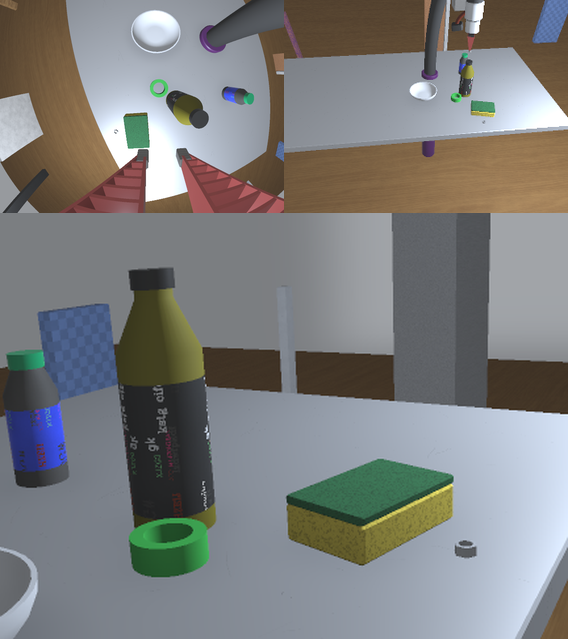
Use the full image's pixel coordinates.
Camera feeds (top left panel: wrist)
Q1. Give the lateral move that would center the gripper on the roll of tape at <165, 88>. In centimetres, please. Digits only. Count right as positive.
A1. +3.3

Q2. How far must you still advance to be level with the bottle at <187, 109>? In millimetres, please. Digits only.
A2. 120

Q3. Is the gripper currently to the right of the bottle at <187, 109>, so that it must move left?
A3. no

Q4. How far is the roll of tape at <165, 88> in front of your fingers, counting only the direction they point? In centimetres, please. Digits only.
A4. 25.4

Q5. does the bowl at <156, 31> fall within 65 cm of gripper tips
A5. yes

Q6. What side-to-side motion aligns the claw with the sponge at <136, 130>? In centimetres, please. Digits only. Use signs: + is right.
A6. -4.6

